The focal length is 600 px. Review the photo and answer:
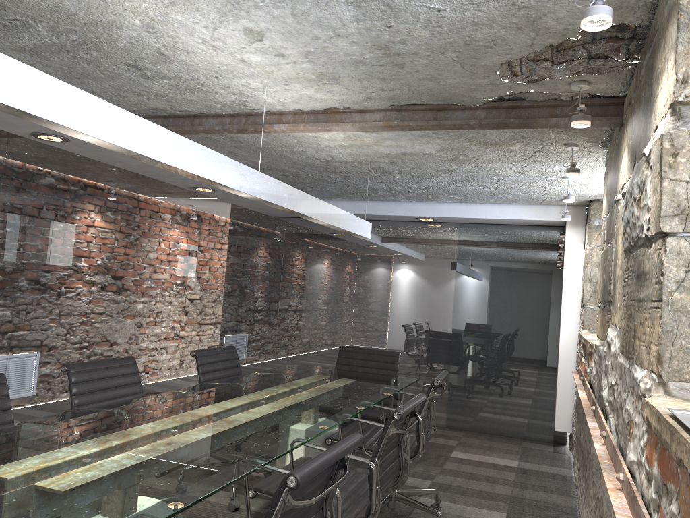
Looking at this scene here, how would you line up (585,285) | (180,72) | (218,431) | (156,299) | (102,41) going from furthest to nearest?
1. (156,299)
2. (585,285)
3. (180,72)
4. (102,41)
5. (218,431)

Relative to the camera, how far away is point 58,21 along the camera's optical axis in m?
2.18

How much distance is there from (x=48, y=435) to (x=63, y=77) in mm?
1687

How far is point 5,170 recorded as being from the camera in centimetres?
402

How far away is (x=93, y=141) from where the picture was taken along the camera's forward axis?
172 cm

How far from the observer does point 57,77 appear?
2.80 metres

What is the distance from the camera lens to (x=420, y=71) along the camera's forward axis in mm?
2383

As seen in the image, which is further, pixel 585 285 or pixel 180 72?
pixel 585 285

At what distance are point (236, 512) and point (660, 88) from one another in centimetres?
289

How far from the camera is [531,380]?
559cm

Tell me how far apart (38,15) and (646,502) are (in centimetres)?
240

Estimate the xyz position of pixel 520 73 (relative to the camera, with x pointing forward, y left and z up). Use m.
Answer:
(2.37, -0.70, 0.74)

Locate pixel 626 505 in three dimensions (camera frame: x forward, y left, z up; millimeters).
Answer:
(1452, -685, -598)

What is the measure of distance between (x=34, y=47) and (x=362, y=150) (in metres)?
1.93

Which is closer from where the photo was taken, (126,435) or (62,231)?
(126,435)

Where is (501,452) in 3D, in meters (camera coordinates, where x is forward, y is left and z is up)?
(5.04, -1.32, -1.63)

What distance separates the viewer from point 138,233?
5.33m

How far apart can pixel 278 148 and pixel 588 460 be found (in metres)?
2.62

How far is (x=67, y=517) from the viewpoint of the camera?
132 cm

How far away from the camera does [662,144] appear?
1.38 m

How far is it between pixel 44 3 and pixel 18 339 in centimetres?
289

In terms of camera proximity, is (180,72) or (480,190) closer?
(180,72)

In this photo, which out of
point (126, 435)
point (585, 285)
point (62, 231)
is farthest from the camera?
point (585, 285)
